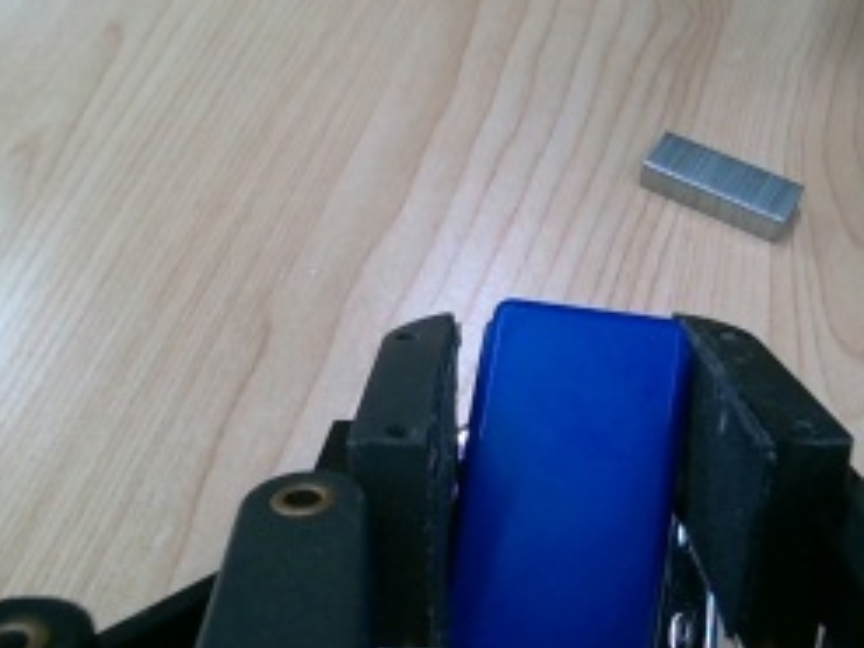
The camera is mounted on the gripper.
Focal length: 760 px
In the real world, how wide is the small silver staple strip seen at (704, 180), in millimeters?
approx. 13mm
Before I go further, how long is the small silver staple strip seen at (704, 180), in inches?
approx. 1.4in
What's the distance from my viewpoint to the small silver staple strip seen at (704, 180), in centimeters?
approx. 17.8cm
